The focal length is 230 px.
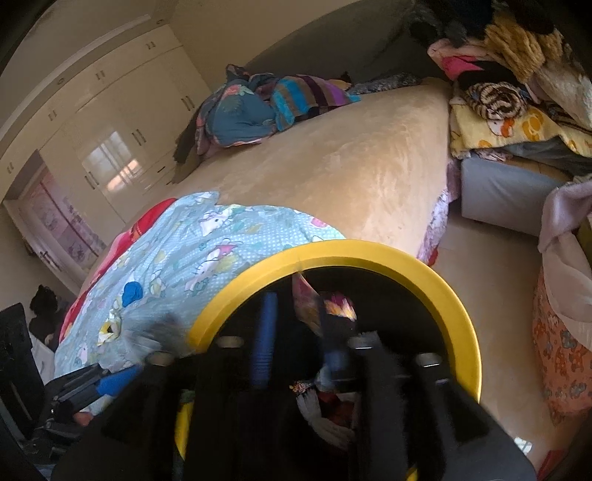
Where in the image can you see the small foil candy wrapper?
(315, 307)

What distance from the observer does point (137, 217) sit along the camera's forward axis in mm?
1531

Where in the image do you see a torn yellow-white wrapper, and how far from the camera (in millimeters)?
(107,329), 328 millimeters

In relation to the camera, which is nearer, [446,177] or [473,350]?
[473,350]

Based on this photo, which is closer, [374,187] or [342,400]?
[342,400]

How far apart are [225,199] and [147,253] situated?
283 millimetres

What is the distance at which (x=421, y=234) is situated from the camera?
52.1 cm

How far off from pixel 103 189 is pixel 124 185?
0.990 feet

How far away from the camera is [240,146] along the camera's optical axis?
1.250 m

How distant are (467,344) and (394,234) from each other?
0.341 meters

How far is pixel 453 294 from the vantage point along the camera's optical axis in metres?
0.134

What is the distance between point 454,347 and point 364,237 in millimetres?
272

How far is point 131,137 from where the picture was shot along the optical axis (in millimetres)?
2103

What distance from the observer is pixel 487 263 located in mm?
536

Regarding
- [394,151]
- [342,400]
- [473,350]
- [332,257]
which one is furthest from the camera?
[394,151]

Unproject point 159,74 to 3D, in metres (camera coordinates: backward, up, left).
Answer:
(-2.028, 2.284, 1.836)

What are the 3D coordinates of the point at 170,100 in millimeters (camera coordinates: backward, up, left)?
(-2275, 1925, 1671)

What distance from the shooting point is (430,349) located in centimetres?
14.1

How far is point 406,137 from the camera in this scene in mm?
460
